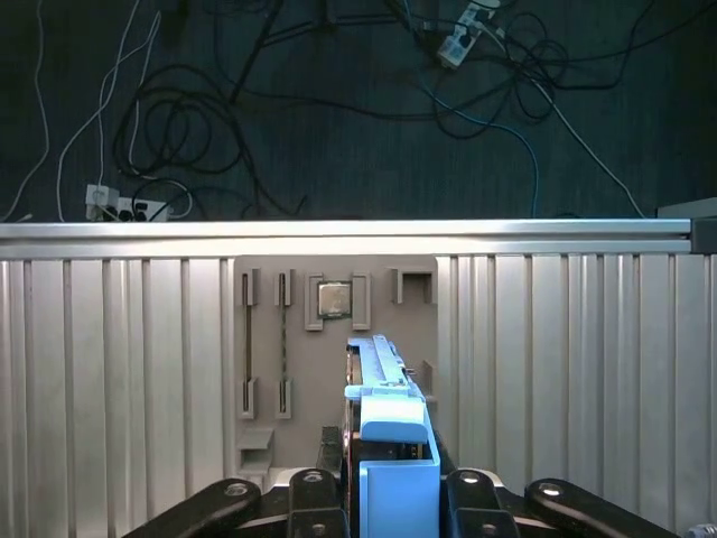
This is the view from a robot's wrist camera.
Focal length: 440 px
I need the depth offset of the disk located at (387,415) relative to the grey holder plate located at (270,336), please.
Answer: Something like -33 cm.
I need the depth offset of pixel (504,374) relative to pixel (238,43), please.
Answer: Something like -82 cm.
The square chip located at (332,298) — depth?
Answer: I'd say 44 cm.
